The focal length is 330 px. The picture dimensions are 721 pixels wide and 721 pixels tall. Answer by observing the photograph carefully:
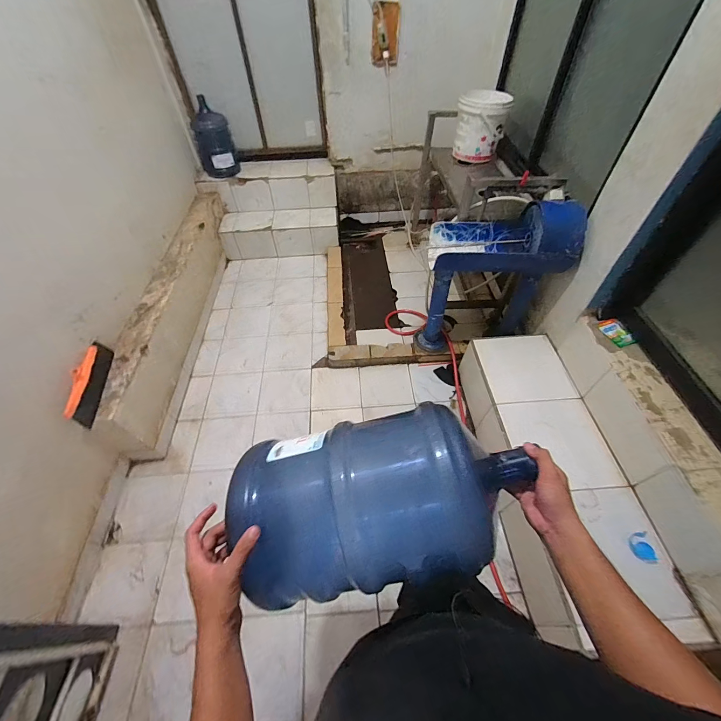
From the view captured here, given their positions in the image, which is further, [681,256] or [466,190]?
[466,190]

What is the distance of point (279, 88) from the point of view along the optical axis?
2257mm

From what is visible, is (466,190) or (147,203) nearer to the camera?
(466,190)

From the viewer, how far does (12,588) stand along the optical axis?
3.401 feet

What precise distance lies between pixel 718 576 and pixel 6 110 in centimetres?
276.4

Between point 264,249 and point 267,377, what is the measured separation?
46.32 inches

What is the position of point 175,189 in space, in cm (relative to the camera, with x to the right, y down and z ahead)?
(-122.1, -112.8, 216.4)

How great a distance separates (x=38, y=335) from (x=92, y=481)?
0.634 meters

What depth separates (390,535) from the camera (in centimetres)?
44.5

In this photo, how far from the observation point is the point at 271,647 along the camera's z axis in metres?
1.162

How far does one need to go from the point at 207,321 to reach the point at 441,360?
1518mm

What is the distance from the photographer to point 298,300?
234.1 cm

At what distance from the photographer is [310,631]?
47.83 inches

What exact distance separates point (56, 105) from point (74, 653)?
198.4 cm

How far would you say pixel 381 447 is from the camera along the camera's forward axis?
1.567 feet

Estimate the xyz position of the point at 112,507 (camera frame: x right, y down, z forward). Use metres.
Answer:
(-1.107, 0.655, 1.459)

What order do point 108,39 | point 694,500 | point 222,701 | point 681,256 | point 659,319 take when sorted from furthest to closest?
1. point 108,39
2. point 659,319
3. point 681,256
4. point 694,500
5. point 222,701

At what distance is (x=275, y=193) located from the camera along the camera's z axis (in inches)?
99.19

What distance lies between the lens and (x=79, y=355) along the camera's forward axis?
136.8cm

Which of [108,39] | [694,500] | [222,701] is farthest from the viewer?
[108,39]

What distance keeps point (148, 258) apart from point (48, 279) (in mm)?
613

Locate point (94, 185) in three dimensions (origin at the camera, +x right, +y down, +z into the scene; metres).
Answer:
(-1.233, -0.810, 1.516)

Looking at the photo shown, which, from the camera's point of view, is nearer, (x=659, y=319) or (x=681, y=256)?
(x=681, y=256)
